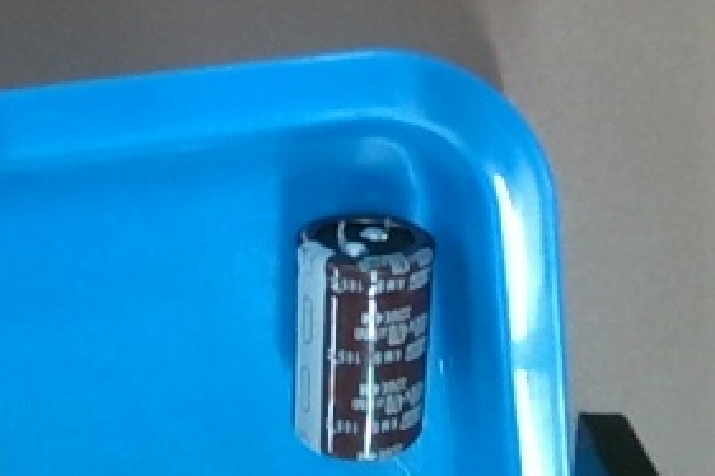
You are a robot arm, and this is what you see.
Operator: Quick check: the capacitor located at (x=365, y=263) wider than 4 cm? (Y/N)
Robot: N.
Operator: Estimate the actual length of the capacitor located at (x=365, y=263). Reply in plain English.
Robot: I'd say 5 cm.
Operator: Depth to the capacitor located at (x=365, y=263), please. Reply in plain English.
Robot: Roughly 20 cm.
